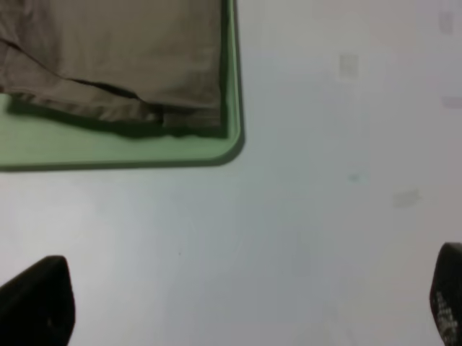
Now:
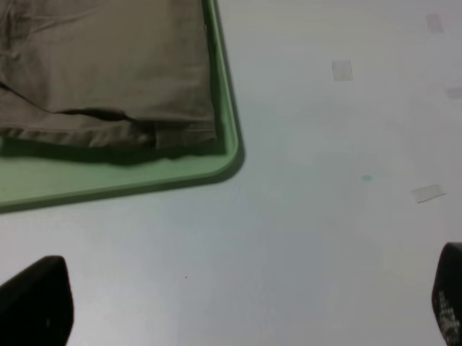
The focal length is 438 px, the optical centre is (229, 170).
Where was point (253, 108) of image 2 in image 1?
[258, 93]
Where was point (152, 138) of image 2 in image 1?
[160, 118]
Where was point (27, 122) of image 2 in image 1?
[40, 89]
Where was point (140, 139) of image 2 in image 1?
[148, 118]
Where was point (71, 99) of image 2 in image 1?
[83, 69]
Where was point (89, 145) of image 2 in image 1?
[99, 118]
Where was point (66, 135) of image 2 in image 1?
[77, 106]
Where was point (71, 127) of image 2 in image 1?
[82, 100]
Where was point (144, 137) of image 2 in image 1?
[152, 116]
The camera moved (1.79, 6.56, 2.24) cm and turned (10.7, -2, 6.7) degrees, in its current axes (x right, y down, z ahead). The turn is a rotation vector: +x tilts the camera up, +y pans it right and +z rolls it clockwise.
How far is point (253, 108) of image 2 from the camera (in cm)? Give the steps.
In image 1: (258, 93)
Lens distortion: small
Corrected for the turn = (258, 93) rotated by (-10.7, 2, -6.7) degrees = (269, 172)
Disparity in y = 172 - 108 = 64 px
Pixels from centre = 172 - 170 = 2 px
Depth = (focal length × move down - pixels from centre × move ahead) / disparity = (438 × 6.56 - 2 × 2.24) / 64 = (2873.28 - 4.48) / 64 = 2868.8 / 64 = 44.8 cm
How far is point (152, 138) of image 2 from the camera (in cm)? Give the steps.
In image 1: (160, 118)
Lens distortion: small
Corrected for the turn = (160, 118) rotated by (-10.7, 2, -6.7) degrees = (175, 207)
Disparity in y = 207 - 138 = 69 px
Pixels from centre = 207 - 170 = 37 px
Depth = (focal length × move down - pixels from centre × move ahead) / disparity = (438 × 6.56 - 37 × 2.24) / 69 = (2873.28 - 82.88) / 69 = 2790.4 / 69 = 40.4 cm
